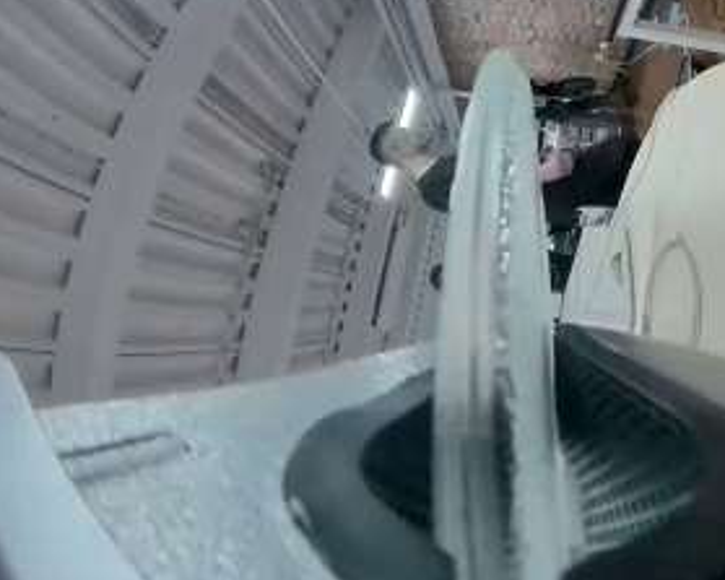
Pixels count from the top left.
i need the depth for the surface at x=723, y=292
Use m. 0.25
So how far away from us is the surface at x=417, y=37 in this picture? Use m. 3.65
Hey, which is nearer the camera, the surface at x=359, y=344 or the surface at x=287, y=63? surface at x=287, y=63
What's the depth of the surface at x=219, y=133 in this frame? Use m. 2.44
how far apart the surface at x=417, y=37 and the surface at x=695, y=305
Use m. 4.28
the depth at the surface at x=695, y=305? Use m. 0.30
